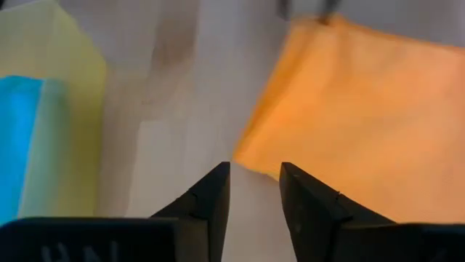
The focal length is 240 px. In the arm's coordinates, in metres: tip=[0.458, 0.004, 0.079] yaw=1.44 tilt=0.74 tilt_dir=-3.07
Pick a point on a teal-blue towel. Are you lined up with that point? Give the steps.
Teal-blue towel: at (18, 138)
Going straight down, the gripper lands at: (266, 195)
Gap right in the picture ≈ -0.174 m
Gap up in the picture ≈ 0.036 m
Picture right, in the arm's axes = (cos(yaw), sin(yaw)) = (cos(1.44), sin(1.44)) = (0.130, 0.991)
Picture up, in the arm's axes = (-sin(yaw), cos(yaw)) = (-0.991, 0.130)
Move = gap right × picture right + gap up × picture up = -0.174 × (0.130, 0.991) + 0.036 × (-0.991, 0.130) = (-0.058, -0.168) m
New position = tip + move = (0.458, 0.004) + (-0.058, -0.168) = (0.400, -0.164) m
Length of the move = √((-0.058)² + (-0.168)²) = 0.178 m
Lined up (within 0.02 m)? 0.178 ≥ 0.02, so no
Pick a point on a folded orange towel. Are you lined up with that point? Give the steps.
Folded orange towel: at (355, 116)
Going straight down, the gripper lands at: (266, 195)
Gap right in the picture ≈ 0.074 m
Gap up in the picture ≈ 0.059 m
Picture right, in the arm's axes = (cos(yaw), sin(yaw)) = (cos(1.44), sin(1.44)) = (0.130, 0.991)
Picture up, in the arm's axes = (-sin(yaw), cos(yaw)) = (-0.991, 0.130)
Move = gap right × picture right + gap up × picture up = 0.074 × (0.130, 0.991) + 0.059 × (-0.991, 0.130) = (-0.049, 0.081) m
New position = tip + move = (0.458, 0.004) + (-0.049, 0.081) = (0.409, 0.085) m
Length of the move = √((-0.049)² + 0.081²) = 0.095 m
Lined up (within 0.02 m)? 0.095 ≥ 0.02, so no
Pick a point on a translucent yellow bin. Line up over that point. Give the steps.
Translucent yellow bin: at (69, 81)
Going straight down, the gripper lands at: (266, 195)
Gap right in the picture ≈ -0.164 m
Gap up in the picture ≈ 0.093 m
Picture right, in the arm's axes = (cos(yaw), sin(yaw)) = (cos(1.44), sin(1.44)) = (0.130, 0.991)
Picture up, in the arm's axes = (-sin(yaw), cos(yaw)) = (-0.991, 0.130)
Move = gap right × picture right + gap up × picture up = -0.164 × (0.130, 0.991) + 0.093 × (-0.991, 0.130) = (-0.113, -0.150) m
New position = tip + move = (0.458, 0.004) + (-0.113, -0.150) = (0.345, -0.146) m
Length of the move = √((-0.113)² + (-0.150)²) = 0.188 m
Lined up to begin with (within 0.02 m)? 0.188 ≥ 0.02, so no
